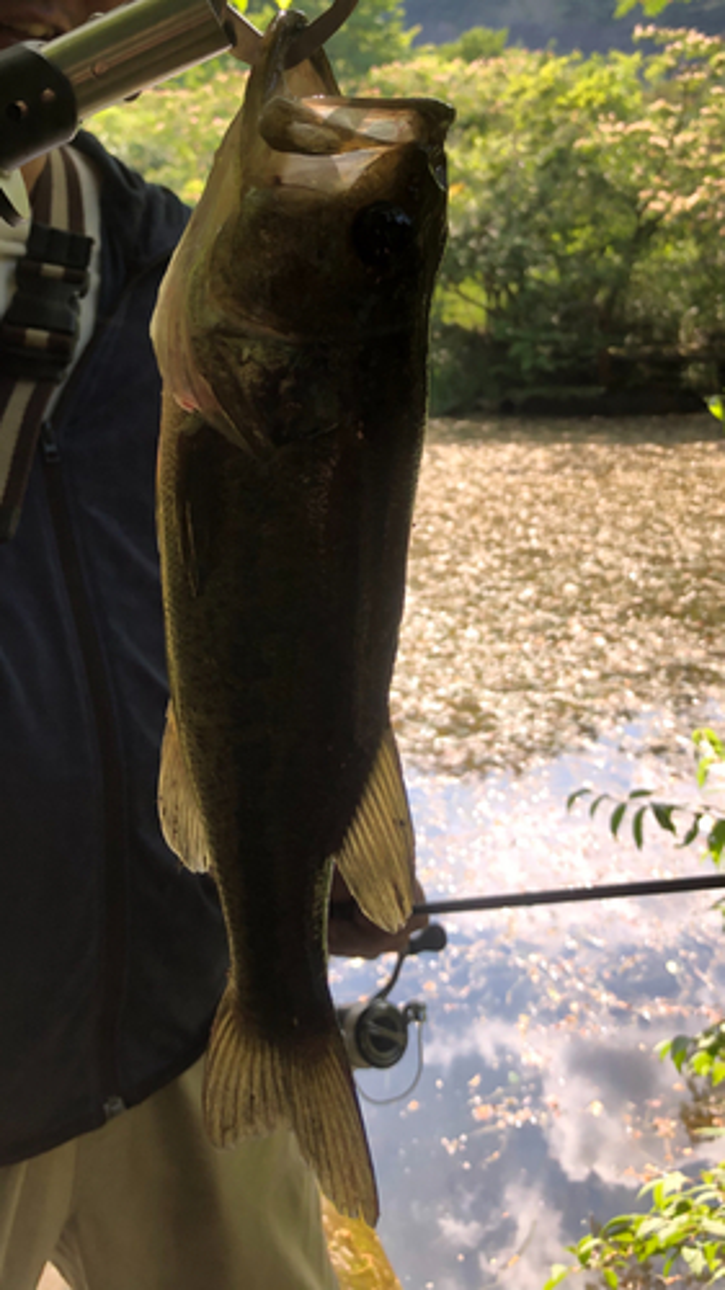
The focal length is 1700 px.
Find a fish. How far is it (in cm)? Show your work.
Location: (297, 568)
Opposite edges: (297, 21), (339, 1208)
Apparent size = √((339 - 297)² + (1208 - 21)²) = 1188 px
Actual size ≈ 38.1 cm
Depth = focal length · actual size / apparent size = 1700 · 38.1 / 1188 = 54.5 cm
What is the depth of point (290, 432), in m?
0.542
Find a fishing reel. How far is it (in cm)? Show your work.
Location: (385, 1017)
Opposite edges: (354, 1069), (437, 924)
Apparent size = √((437 - 354)² + (1069 - 924)²) = 167 px
Actual size ≈ 10.7 cm
Depth = focal length · actual size / apparent size = 1700 · 10.7 / 167 = 108.9 cm
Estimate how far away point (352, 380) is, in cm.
53.7
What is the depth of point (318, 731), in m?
0.575
